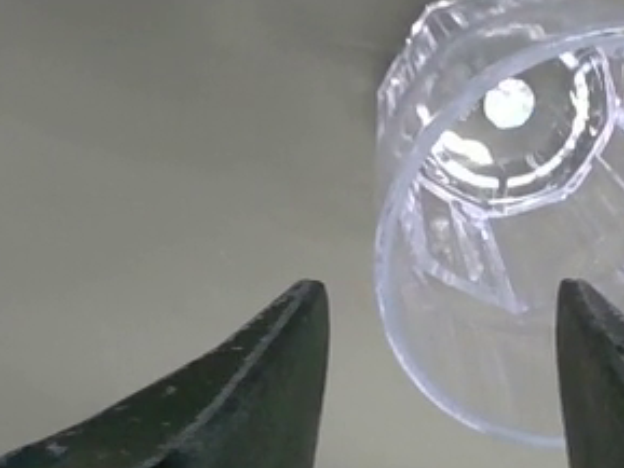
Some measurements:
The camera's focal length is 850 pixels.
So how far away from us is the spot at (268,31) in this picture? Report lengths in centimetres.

About 21.5 centimetres.

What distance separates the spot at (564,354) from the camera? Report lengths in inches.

About 5.3 inches.

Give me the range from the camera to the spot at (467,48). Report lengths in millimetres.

About 208 millimetres.

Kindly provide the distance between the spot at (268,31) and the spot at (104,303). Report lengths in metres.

About 0.089 metres.

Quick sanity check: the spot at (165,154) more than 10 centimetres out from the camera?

Yes.

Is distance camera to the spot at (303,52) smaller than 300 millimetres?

Yes.

